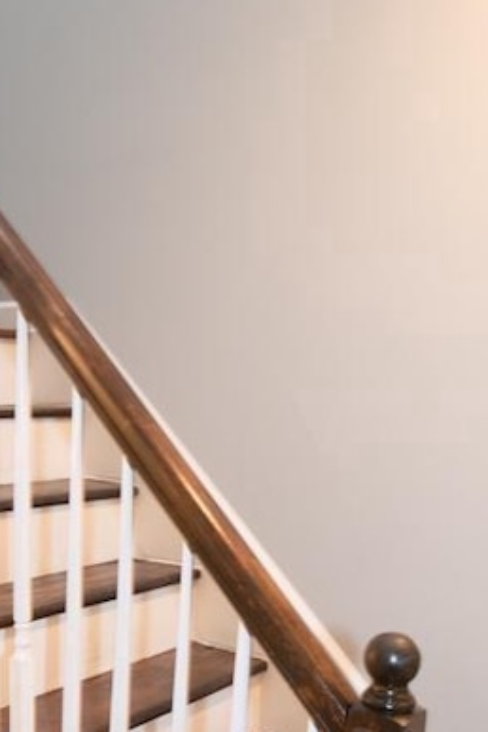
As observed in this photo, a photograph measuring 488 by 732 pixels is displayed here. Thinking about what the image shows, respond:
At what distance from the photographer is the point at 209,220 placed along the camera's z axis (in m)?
2.41

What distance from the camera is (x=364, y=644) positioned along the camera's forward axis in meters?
2.01

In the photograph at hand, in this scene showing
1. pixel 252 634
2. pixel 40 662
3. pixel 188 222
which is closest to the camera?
pixel 252 634

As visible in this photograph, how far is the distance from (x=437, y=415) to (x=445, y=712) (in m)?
0.70

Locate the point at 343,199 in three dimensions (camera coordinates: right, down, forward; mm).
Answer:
(230, -366, 2167)

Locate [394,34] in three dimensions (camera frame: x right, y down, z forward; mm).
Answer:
(328, -702, 2138)

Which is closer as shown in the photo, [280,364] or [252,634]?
[252,634]

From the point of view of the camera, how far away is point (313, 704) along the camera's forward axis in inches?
44.5

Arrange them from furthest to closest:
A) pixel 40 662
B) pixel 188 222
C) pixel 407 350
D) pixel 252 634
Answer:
pixel 188 222 > pixel 407 350 > pixel 40 662 > pixel 252 634

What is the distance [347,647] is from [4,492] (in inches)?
37.2

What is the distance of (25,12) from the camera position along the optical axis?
2.92 meters

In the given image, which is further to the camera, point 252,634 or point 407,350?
point 407,350

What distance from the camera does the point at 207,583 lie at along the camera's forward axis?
2316mm

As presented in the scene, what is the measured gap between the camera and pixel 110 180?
2.64m

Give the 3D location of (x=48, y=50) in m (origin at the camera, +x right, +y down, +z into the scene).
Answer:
(-0.61, -0.93, 2.85)

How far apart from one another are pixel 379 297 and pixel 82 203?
1073mm

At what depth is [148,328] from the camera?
250cm

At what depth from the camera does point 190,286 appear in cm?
243

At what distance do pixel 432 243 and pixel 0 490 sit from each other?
1162mm

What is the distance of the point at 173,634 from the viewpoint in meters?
2.13

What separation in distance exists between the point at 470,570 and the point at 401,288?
2.19 feet

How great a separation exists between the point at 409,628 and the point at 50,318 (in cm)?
113
